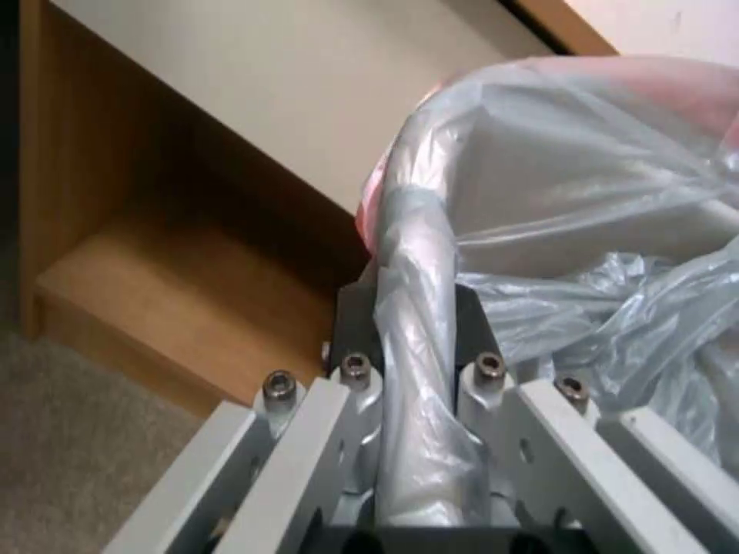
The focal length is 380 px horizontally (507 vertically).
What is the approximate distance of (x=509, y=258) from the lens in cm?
16.1

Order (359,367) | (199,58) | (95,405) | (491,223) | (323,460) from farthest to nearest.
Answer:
(95,405) → (199,58) → (491,223) → (359,367) → (323,460)

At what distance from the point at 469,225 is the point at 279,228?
18.65 inches

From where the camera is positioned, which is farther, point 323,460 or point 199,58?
point 199,58

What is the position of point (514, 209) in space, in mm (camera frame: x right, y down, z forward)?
(59, -20, 156)

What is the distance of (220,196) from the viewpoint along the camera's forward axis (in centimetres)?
56.6

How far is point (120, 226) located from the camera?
1.445 ft

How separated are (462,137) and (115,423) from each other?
1.363 feet

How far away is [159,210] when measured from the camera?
48.7cm

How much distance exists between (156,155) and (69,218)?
141 millimetres

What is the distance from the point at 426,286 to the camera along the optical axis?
11.1cm

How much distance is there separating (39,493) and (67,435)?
0.043 metres

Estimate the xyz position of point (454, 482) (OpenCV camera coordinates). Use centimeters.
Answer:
(2.0, 3.8, 9.2)

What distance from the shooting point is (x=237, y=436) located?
0.079 meters

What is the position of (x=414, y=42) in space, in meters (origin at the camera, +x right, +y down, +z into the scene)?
(0.027, -0.111, 0.241)

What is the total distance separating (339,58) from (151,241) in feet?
1.068

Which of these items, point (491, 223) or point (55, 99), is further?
point (55, 99)

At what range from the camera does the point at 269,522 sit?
0.061 m

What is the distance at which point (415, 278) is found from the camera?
0.368 ft

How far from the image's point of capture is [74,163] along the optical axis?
35.2cm

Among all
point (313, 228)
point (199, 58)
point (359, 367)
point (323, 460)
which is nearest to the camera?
point (323, 460)

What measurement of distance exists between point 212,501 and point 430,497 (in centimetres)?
4.9

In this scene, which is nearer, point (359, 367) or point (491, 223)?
point (359, 367)
